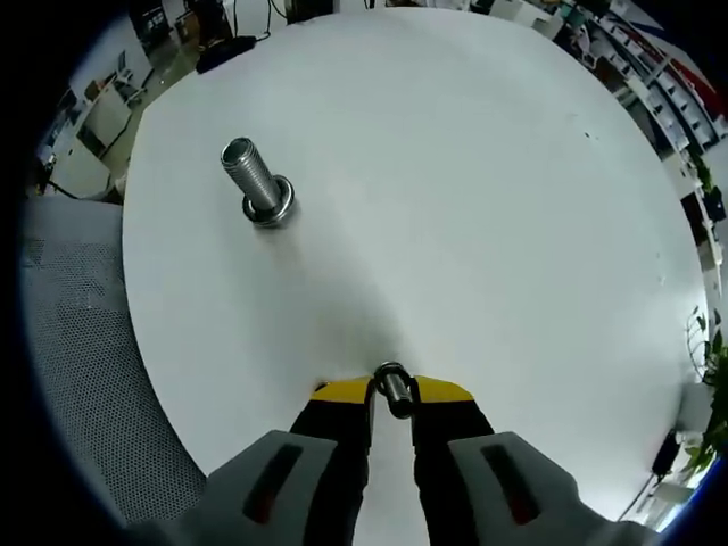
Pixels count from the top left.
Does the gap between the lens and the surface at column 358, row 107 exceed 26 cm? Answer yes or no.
no

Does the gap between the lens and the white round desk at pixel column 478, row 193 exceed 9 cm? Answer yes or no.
yes

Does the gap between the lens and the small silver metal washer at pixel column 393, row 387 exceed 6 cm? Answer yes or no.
yes

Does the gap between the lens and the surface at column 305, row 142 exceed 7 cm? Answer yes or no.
yes

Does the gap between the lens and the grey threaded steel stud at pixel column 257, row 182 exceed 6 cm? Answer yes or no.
yes

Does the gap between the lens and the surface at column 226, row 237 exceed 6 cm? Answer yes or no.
yes

